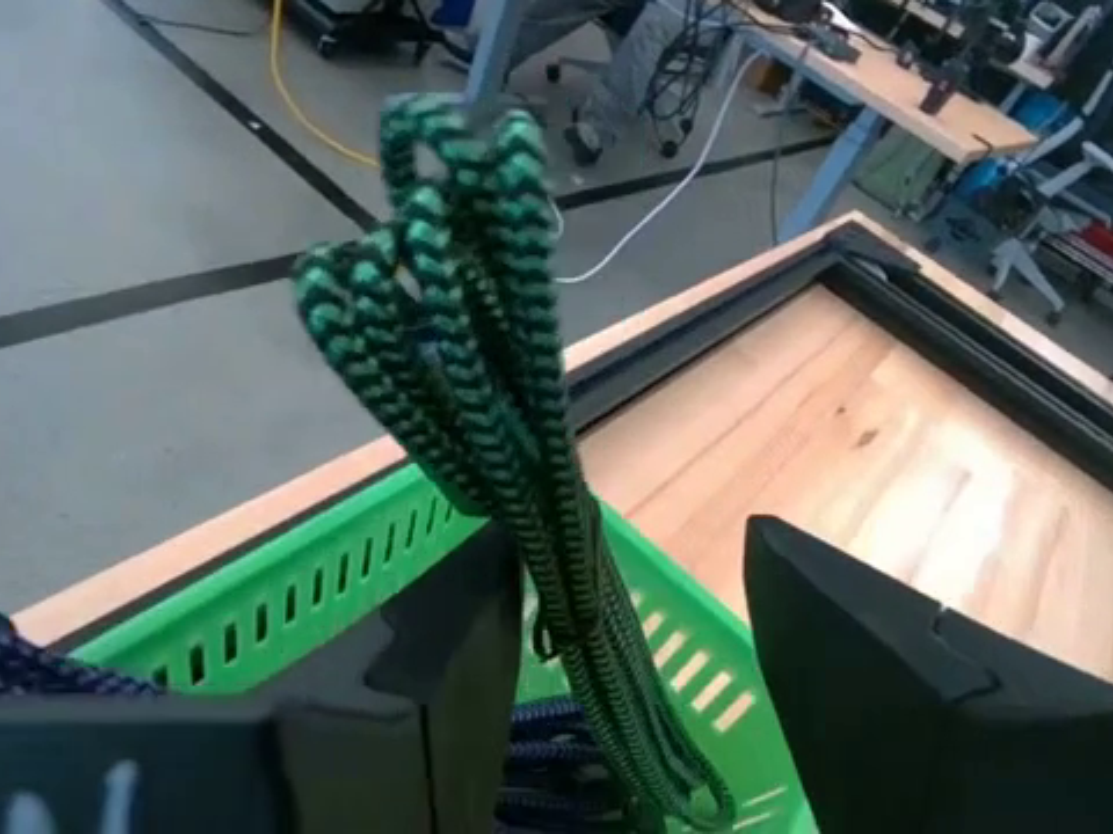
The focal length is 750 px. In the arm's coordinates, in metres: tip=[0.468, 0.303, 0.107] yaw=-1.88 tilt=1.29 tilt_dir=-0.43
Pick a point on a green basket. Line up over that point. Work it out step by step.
Green basket: at (325, 589)
Where the gripper would land: (614, 595)
Offset right in the picture ≈ -0.042 m
Offset up in the picture ≈ 0.034 m
Picture right, in the arm's axes = (cos(yaw), sin(yaw)) = (cos(-1.88), sin(-1.88)) = (-0.304, -0.953)
Picture up, in the arm's axes = (-sin(yaw), cos(yaw)) = (0.953, -0.304)
Move = offset right × picture right + offset up × picture up = -0.042 × (-0.304, -0.953) + 0.034 × (0.953, -0.304) = (0.045, 0.030) m
Goal = tip + move = (0.468, 0.303) + (0.045, 0.030) = (0.513, 0.333) m
Distance to move = √(0.045² + 0.030²) = 0.054 m
Lined up to begin with (within 0.02 m)? 0.054 ≥ 0.02, so no
